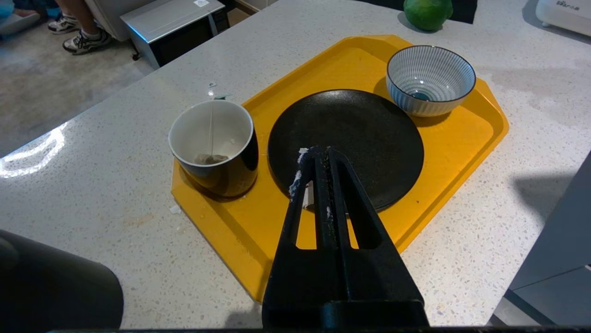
In normalised coordinates running from -1 at the left edge to +1 at the right edge, is the striped bowl at pixel (429,79)'s horizontal coordinate positive or negative?
positive
If the camera swivels sideways, in which direction, right or left, does the striped bowl at pixel (429,79) get centred before it is lost?
right
